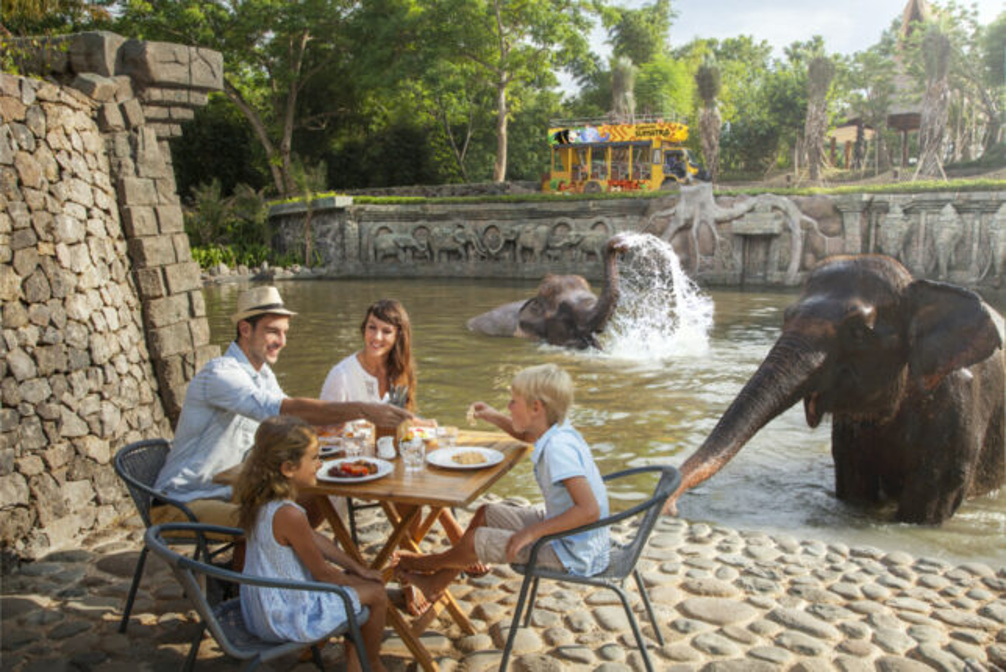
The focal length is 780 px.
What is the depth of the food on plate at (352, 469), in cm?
335.9
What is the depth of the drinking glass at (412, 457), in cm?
351.0
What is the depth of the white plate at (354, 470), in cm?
338.8
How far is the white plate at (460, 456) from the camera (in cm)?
361.9
